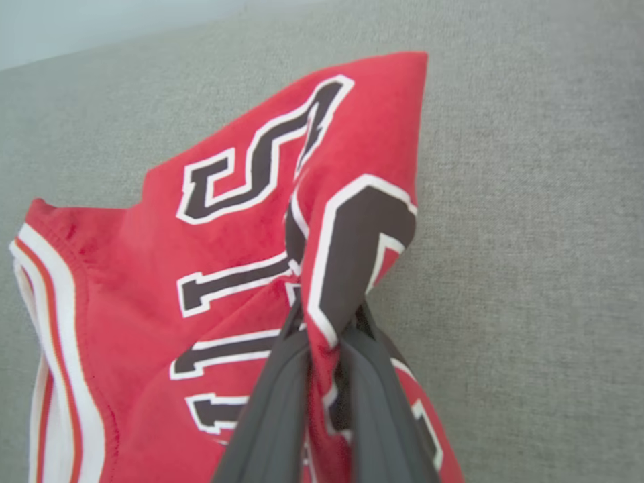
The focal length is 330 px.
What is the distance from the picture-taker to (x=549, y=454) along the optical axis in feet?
0.392

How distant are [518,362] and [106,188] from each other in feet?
0.916

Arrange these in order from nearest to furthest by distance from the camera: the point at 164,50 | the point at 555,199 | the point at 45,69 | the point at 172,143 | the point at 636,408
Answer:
the point at 636,408 → the point at 555,199 → the point at 172,143 → the point at 164,50 → the point at 45,69

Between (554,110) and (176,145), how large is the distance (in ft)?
0.778

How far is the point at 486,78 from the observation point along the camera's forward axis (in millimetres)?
179

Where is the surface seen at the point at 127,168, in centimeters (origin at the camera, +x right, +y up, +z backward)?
(-14.4, 5.4, -24.6)

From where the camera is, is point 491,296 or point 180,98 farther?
point 180,98

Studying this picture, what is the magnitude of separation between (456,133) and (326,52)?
115mm

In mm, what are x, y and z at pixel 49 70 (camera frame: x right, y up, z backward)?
(-306, 192, -365)

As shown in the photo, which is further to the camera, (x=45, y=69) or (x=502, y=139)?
(x=45, y=69)

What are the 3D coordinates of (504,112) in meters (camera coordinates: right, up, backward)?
(0.096, 0.068, -0.168)

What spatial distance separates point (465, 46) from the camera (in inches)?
7.66

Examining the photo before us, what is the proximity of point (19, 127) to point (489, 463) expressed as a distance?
0.469 m

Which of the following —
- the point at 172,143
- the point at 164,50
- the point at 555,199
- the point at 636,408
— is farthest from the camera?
the point at 164,50

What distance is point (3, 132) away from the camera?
335mm

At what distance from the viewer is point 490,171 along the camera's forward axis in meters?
0.159

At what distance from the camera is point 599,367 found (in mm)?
123

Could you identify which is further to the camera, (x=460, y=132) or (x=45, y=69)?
(x=45, y=69)

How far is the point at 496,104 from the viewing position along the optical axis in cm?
17.1

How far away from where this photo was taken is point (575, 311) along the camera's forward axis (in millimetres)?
131

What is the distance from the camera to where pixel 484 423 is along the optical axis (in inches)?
5.03

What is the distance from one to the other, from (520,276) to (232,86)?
0.745 ft

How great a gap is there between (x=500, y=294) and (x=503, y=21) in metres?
0.173
